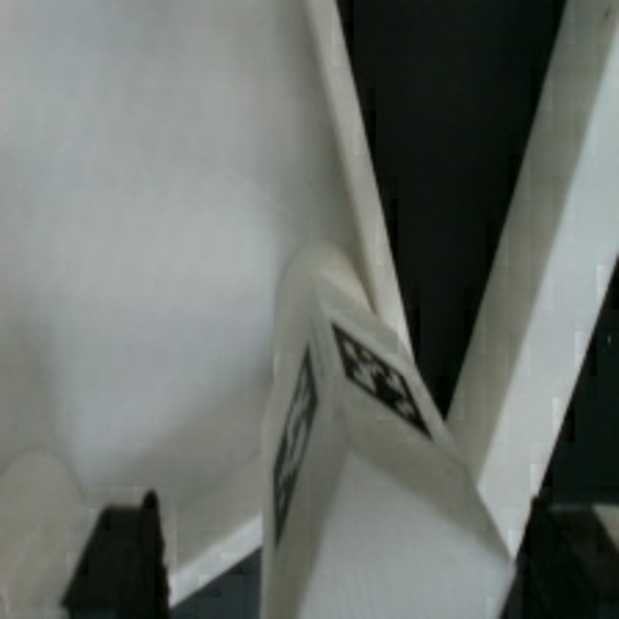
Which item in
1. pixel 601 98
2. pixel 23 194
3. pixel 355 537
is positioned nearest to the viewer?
pixel 355 537

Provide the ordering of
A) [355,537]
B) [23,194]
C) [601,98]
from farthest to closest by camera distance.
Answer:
[23,194] → [601,98] → [355,537]

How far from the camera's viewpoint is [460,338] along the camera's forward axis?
16.7 cm

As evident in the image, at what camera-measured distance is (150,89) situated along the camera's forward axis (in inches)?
5.69

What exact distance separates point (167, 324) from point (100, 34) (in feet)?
0.189

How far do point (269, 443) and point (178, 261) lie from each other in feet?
0.206

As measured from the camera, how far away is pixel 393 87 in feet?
0.495

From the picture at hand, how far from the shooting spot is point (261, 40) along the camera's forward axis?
14.4 cm

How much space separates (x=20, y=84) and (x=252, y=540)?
0.113 m

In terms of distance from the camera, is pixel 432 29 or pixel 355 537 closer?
pixel 355 537

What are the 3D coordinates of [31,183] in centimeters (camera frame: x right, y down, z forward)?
(-9.5, -2.3, 14.7)

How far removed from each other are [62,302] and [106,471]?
0.039 metres

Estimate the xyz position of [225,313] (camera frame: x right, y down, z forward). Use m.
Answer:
(-0.032, 0.002, 0.158)

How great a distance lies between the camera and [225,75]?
14.5cm

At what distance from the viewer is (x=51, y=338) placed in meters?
0.156

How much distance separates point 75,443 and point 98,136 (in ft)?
0.213

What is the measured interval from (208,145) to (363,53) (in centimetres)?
5.5

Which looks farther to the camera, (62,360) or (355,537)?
(62,360)

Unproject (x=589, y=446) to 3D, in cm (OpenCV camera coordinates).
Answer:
(11.2, 3.2, 17.7)

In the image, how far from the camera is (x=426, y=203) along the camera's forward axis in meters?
0.158

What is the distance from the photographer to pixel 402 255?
0.161 meters

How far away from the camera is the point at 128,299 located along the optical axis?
0.510 feet
